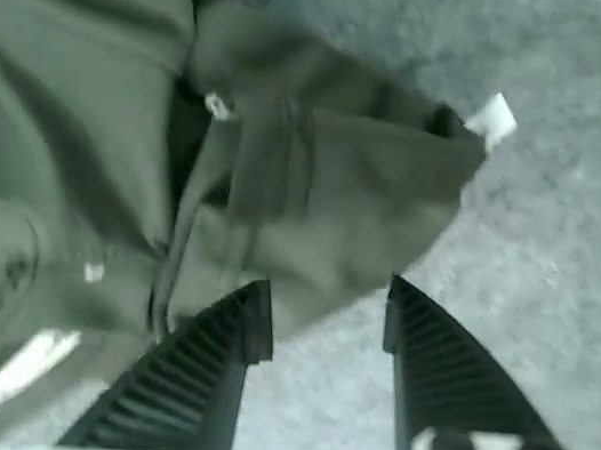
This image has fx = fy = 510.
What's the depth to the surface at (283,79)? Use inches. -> Approximately 5.3in.
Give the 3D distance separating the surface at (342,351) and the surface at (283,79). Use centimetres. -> About 10.8cm.
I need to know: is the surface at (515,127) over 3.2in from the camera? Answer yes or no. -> yes
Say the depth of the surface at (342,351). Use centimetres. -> Close to 19.6cm.
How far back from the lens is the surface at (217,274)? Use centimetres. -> The surface at (217,274) sits about 14.8cm away.
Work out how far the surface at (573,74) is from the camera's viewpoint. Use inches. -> That's 6.2in.
